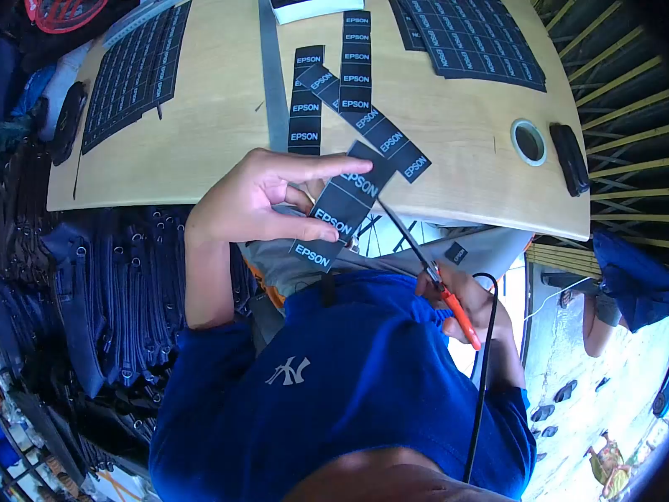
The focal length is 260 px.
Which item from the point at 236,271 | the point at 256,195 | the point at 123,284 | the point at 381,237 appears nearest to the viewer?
the point at 256,195

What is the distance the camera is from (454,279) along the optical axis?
0.248 m

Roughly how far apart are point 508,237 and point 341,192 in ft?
1.654

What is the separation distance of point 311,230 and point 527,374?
1563 millimetres

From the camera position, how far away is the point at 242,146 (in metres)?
0.289

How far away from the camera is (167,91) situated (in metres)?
0.290

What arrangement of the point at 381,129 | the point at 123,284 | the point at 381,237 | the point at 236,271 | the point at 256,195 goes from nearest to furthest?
the point at 256,195, the point at 381,129, the point at 123,284, the point at 236,271, the point at 381,237

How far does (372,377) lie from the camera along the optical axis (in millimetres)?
224

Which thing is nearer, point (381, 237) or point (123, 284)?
point (123, 284)

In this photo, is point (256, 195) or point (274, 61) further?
point (274, 61)

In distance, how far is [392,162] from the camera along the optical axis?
0.909 feet

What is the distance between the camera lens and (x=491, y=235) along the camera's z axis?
51.1cm

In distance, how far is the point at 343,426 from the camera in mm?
164

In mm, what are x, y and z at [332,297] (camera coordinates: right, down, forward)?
(-3, 88, 479)

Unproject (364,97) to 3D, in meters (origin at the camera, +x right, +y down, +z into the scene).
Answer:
(0.039, -0.188, 0.273)

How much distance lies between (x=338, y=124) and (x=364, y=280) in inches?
12.11

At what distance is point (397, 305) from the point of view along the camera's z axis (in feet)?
1.494

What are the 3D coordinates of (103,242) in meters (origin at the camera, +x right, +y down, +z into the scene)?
(-0.536, -0.021, 0.417)

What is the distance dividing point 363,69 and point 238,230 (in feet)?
0.853

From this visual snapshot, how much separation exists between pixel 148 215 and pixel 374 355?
2.130ft

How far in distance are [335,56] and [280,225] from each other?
0.834ft

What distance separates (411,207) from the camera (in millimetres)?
280
